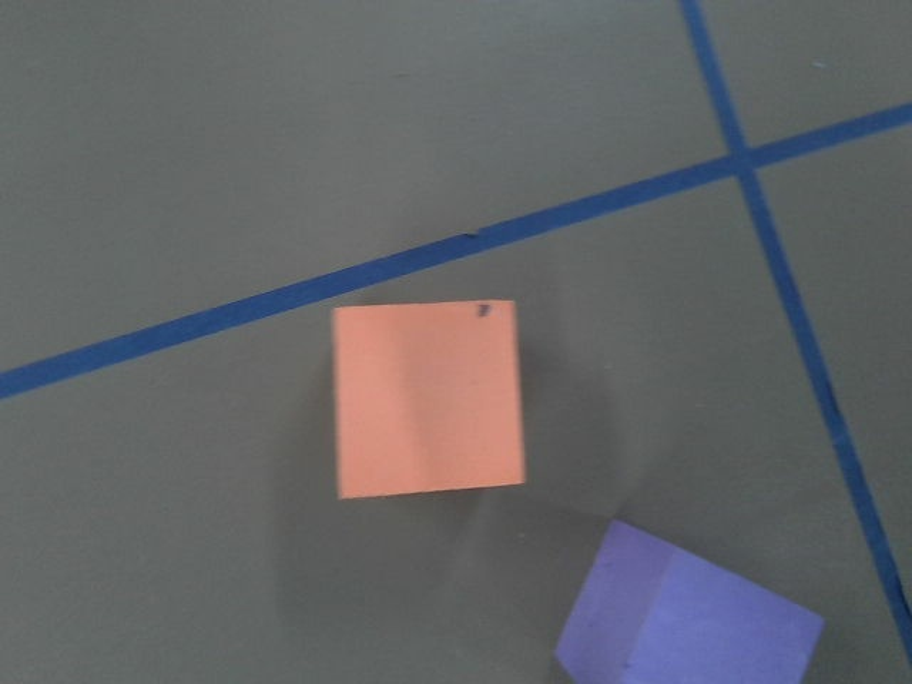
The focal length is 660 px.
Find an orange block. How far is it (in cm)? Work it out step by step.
Pixel: (429, 413)
Endpoints: (422, 303), (431, 489)
Size in pixels = sqrt((431 - 422)^2 + (489 - 303)^2) = 186 px
Actual size: about 6.1 cm
Distance = focal length * actual size / size in pixels = 660 * 6.1 / 186 = 21.6 cm
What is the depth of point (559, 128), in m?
0.298
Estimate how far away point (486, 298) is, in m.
0.286
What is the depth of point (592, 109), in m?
0.301
